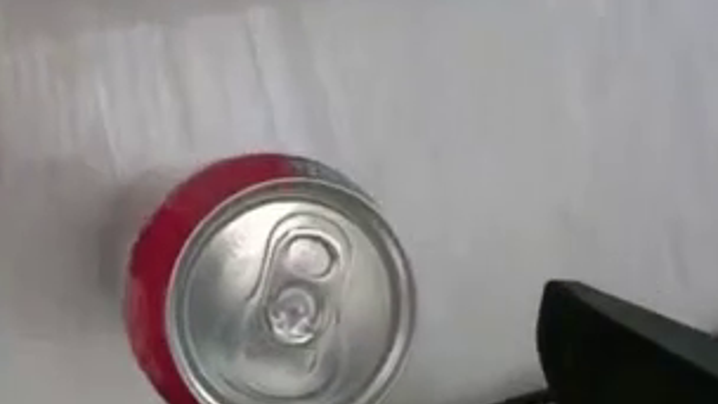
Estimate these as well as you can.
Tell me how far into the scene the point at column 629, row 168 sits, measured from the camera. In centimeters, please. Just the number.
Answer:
33.4
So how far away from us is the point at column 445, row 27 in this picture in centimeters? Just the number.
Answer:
30.3
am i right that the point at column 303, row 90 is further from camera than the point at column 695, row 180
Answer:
nope
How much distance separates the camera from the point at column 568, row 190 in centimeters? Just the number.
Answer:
32.3
